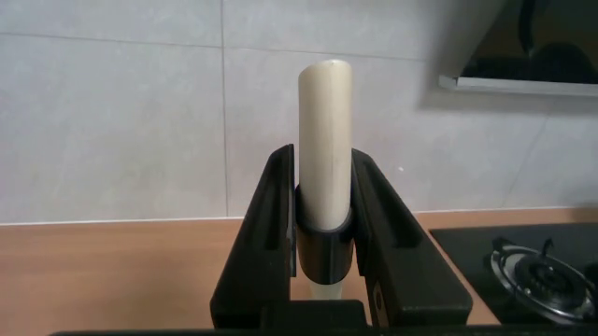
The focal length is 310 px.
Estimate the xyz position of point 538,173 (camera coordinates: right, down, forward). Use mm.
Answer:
(714, 2, 888)

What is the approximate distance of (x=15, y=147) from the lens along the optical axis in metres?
0.59

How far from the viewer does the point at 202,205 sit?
73.8cm

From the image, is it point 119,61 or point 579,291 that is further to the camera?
point 579,291

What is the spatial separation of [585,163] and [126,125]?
1.25 metres

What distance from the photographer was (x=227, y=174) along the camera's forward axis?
0.70 m

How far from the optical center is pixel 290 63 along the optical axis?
58.3cm

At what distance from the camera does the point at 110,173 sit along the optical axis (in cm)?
65.1

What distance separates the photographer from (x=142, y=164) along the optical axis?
25.64 inches

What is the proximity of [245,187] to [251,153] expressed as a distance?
0.306 ft

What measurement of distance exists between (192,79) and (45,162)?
0.36 meters

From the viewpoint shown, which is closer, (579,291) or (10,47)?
(10,47)

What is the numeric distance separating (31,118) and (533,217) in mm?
1306

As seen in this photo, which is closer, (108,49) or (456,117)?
(108,49)

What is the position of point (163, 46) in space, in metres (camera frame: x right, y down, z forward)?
(-0.237, -0.224, 0.533)

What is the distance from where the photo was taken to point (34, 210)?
0.67 metres

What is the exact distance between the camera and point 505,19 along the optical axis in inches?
21.42

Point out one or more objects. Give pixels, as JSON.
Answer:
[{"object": "knife", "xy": [324, 103]}]
